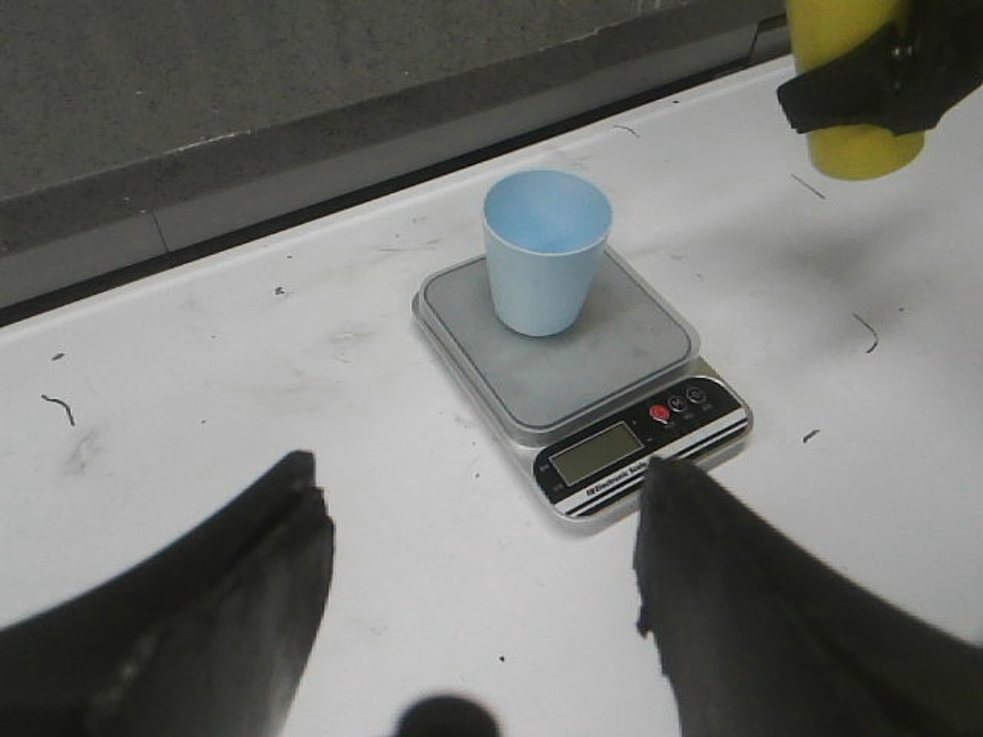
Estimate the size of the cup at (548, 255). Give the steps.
Real span ≈ 9.8 cm
Edge pixels: (548, 171), (548, 333)
Span in the image = 333 − 171 = 162 px
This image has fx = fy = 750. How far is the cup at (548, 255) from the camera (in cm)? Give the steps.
Depth = focal length × real span ÷ span in the image = 750 × 9.8 ÷ 162 = 45.4 cm
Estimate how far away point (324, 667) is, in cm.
37.4
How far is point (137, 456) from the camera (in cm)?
44.9
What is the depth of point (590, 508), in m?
0.413
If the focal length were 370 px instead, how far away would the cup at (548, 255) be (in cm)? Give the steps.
Depth = focal length × real span ÷ span in the image = 370 × 9.8 ÷ 162 = 22.4 cm
